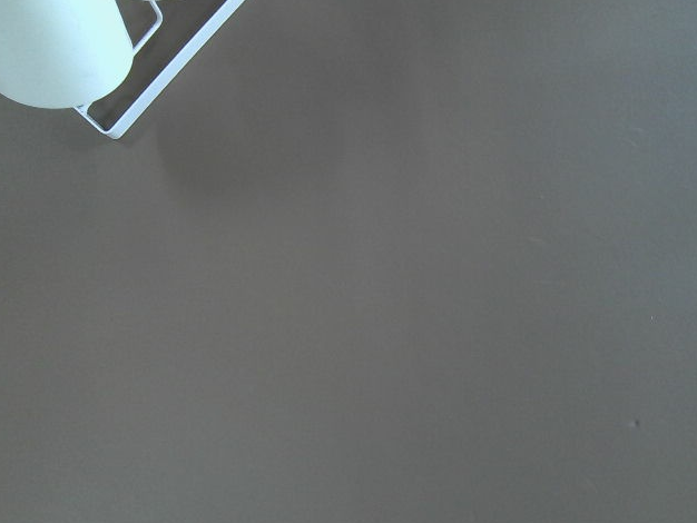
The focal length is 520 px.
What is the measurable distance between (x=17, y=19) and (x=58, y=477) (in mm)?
285

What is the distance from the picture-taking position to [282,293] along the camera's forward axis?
1.141 ft

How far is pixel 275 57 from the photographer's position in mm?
354

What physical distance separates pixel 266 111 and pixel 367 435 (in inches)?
8.98

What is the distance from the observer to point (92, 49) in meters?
0.258

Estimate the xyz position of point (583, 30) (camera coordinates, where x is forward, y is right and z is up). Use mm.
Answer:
(348, 158, 155)

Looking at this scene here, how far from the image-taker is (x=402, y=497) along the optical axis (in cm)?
34.0

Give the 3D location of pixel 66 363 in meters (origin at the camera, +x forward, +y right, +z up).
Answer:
(0.351, -0.192, -0.069)

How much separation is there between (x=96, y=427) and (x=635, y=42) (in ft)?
1.461

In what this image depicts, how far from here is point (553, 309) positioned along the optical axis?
34.2cm

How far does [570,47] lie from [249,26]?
0.217 m

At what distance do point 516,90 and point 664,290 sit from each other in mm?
164

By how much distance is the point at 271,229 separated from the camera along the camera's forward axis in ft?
1.147

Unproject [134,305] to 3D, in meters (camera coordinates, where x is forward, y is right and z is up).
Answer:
(0.351, -0.145, -0.030)

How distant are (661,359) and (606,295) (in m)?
0.055

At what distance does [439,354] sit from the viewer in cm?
34.3

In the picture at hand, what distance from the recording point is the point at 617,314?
0.340m

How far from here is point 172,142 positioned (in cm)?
35.4
